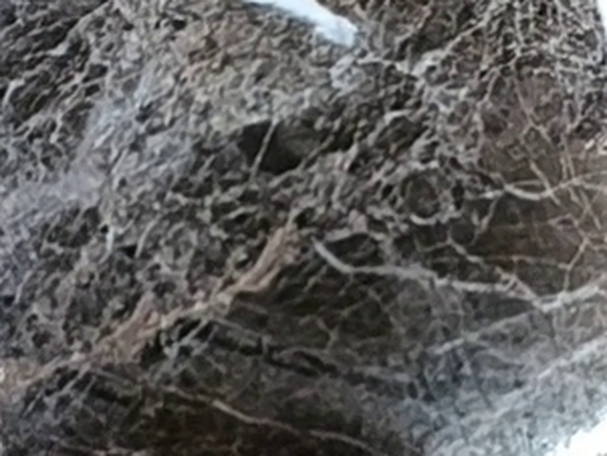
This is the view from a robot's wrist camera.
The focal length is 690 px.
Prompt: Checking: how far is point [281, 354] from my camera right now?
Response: about 10.3 cm

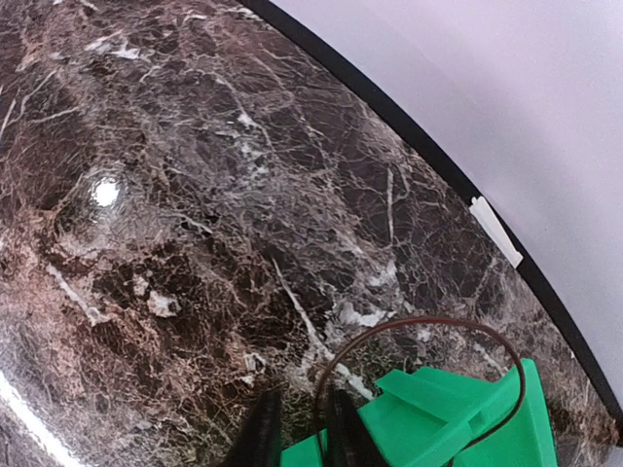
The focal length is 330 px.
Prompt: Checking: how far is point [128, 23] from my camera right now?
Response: about 17.7 cm

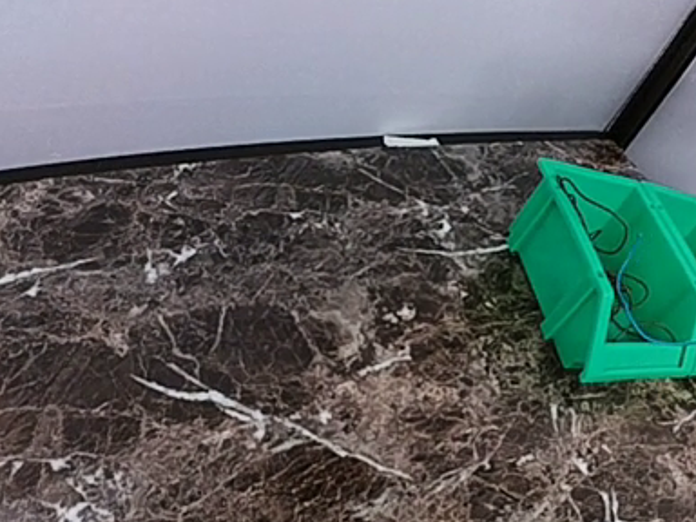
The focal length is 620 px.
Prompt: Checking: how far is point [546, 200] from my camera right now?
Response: about 48.0 cm

